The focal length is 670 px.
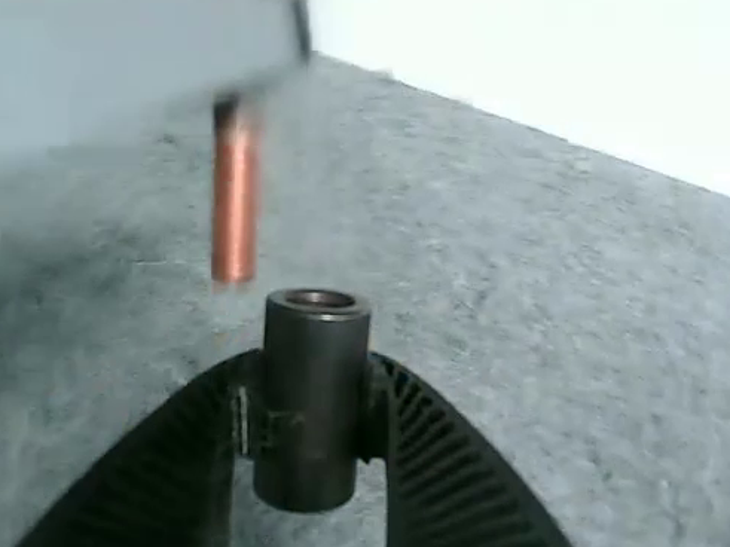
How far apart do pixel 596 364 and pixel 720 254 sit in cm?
13.1

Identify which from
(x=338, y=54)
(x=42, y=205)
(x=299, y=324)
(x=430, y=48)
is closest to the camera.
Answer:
(x=299, y=324)

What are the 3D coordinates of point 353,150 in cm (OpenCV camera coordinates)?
(-0.7, -7.4, 40.0)

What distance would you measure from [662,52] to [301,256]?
251 mm

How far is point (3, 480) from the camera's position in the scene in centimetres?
21.2

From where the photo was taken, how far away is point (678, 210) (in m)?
0.40

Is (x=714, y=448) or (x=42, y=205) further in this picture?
(x=42, y=205)

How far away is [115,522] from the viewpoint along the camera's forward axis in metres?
0.08

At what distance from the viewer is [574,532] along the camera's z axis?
0.23 metres

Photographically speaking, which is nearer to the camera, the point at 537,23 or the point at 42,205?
the point at 42,205

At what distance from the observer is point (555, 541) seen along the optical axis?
0.273 feet

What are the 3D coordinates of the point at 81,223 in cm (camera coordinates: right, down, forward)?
(-13.4, -2.3, 31.3)

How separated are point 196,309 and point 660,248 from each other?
245 mm

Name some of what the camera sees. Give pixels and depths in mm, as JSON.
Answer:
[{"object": "sleeve", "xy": [311, 405], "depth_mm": 118}]

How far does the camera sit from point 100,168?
1.147ft

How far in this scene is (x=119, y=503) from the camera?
0.277ft

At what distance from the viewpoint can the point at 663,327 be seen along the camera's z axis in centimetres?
31.6

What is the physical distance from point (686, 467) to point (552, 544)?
20.2 cm
